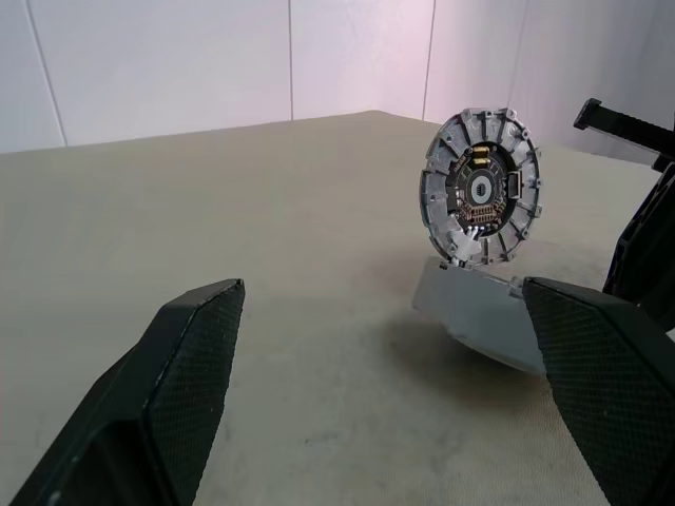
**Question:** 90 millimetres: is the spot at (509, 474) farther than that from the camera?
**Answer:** Yes.

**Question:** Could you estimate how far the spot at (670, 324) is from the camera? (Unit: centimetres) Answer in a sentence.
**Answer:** The spot at (670, 324) sits 18.2 centimetres from the camera.

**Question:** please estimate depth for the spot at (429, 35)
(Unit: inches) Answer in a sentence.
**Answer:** The spot at (429, 35) lies at roughly 35.0 inches from the camera.

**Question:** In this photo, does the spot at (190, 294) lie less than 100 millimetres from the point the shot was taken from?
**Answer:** Yes.

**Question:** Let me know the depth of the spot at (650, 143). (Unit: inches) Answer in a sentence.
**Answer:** The spot at (650, 143) sits 7.0 inches from the camera.

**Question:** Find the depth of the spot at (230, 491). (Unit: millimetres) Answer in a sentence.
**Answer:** The spot at (230, 491) lies at roughly 154 millimetres from the camera.

